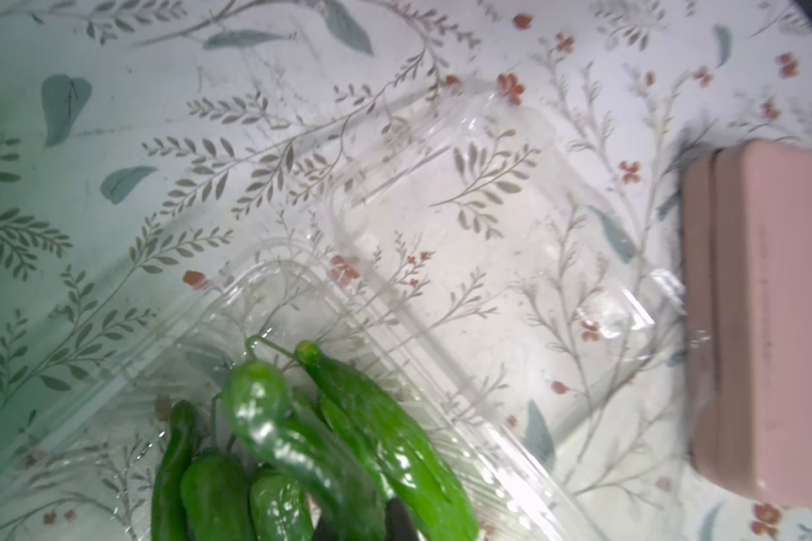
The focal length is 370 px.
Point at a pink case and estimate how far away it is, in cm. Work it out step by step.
Position in the image: (778, 321)
Edge pixels: (765, 140), (780, 506)
Apparent size = √((780 - 765)² + (506 - 140)²) = 366 px
Actual size ≈ 16.4 cm
Depth = focal length × actual size / apparent size = 370 × 16.4 / 366 = 16.6 cm
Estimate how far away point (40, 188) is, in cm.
15.0
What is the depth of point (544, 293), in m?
0.186
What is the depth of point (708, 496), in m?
0.190
